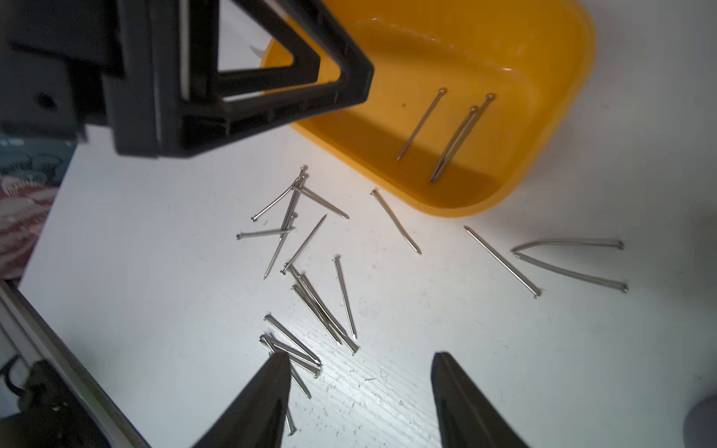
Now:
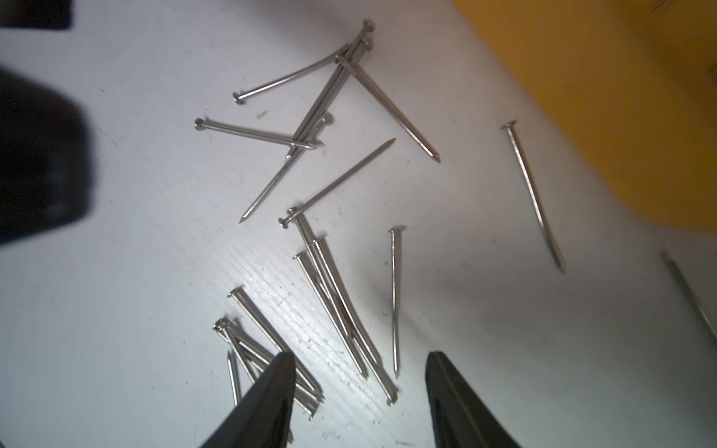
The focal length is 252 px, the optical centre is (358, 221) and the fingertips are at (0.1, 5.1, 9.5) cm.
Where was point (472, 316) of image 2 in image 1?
[384, 292]
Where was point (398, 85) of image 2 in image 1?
[322, 189]
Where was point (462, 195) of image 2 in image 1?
[363, 231]
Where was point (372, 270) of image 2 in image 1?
[330, 283]
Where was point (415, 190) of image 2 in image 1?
[341, 235]
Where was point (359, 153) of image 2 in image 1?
[311, 226]
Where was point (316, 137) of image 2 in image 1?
[291, 225]
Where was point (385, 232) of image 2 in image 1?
[332, 261]
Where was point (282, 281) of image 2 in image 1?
[289, 304]
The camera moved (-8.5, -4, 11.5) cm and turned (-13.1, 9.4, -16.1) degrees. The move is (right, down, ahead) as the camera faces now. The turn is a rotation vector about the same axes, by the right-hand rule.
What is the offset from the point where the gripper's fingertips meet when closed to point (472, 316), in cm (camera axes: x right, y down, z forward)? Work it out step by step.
In image 1: (384, 292)
Lens distortion: small
With the camera's turn undone = (384, 292) rotated by (13.1, -9.4, 16.1) degrees = (331, 232)
Parallax in x = 331 - 472 = -141 px
Pixels from centre = 331 - 358 = -27 px
Depth = (focal length × move right - pixels from centre × move ahead) / parallax = (252 × (-8.5) - (-27) × 11.5) / (-141) = (-2142 - (-310.5)) / (-141) = -1831.5 / (-141) = 13.0 cm
Right of the camera ≈ 5.9 cm
Down from the camera ≈ 4.6 cm
Offset = (right, down, depth) - fingertips = (5.9, 4.6, 13.0) - (0.1, 5.1, 9.5) = (5.8, -0.5, 3.5) cm
Would closing now pinch that exact spot? no
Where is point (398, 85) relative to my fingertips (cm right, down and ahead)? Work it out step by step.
In image 1: (322, 189)
Lens distortion: small
With the camera's turn undone = (322, 189) rotated by (13.1, -9.4, 16.1) degrees = (295, 110)
Parallax in x = 295 - 398 = -103 px
Pixels from centre = 295 - 358 = -63 px
Depth = (focal length × move right - pixels from centre × move ahead) / parallax = (252 × (-8.5) - (-63) × 11.5) / (-103) = (-2142 - (-724.5)) / (-103) = -1417.5 / (-103) = 13.8 cm
Right of the camera ≈ 2.2 cm
Down from the camera ≈ -6.9 cm
Offset = (right, down, depth) - fingertips = (2.2, -6.9, 13.8) - (0.1, 5.1, 9.5) = (2.1, -12.0, 4.3) cm
Would closing now pinch that exact spot? no
